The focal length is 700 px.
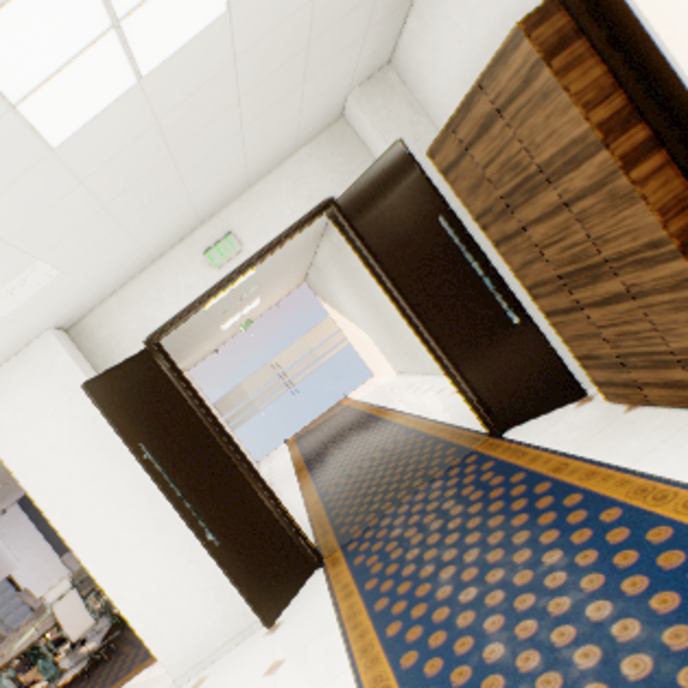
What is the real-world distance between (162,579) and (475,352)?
3.22 meters

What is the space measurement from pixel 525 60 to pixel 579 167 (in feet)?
1.87

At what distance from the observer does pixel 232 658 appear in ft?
17.2

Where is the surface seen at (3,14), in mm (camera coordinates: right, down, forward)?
(-1063, -1008, 2175)

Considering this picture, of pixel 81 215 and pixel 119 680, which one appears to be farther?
pixel 119 680

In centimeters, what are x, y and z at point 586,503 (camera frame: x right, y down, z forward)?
(131, 90, 397)

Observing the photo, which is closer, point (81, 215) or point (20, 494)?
point (81, 215)

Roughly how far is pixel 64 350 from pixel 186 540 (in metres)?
1.85

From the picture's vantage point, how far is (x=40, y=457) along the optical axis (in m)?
5.40

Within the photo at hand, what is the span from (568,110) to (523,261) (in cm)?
155

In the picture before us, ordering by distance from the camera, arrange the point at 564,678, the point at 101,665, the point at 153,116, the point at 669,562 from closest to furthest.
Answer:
1. the point at 564,678
2. the point at 669,562
3. the point at 153,116
4. the point at 101,665

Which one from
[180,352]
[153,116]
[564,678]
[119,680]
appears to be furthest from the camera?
[180,352]

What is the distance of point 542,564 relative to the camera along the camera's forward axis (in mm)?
3624

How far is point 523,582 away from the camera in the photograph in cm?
358

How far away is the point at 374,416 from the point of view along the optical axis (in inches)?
470

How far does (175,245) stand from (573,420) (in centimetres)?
349

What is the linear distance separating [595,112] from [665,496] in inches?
71.3

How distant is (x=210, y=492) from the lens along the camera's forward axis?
18.4ft

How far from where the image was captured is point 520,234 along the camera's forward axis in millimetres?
4721

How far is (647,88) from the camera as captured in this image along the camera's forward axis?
3.45 metres

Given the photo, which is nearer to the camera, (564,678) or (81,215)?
(564,678)

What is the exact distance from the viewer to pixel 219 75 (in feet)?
12.3

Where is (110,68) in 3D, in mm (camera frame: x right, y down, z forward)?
(-967, -1104, 2898)
